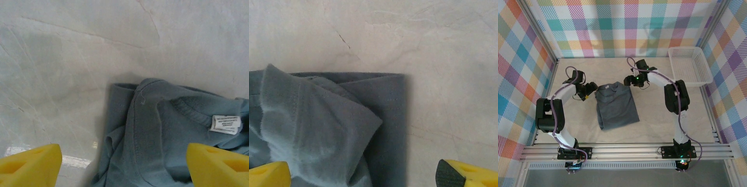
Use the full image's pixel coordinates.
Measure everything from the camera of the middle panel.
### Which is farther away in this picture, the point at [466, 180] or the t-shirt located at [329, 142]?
the t-shirt located at [329, 142]

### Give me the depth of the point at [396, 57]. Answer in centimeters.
14.3 cm

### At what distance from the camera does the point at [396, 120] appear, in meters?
0.143 m

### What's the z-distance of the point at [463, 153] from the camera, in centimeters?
12.6 cm

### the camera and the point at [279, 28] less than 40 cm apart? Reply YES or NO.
YES

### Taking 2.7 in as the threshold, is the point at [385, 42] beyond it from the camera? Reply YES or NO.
YES

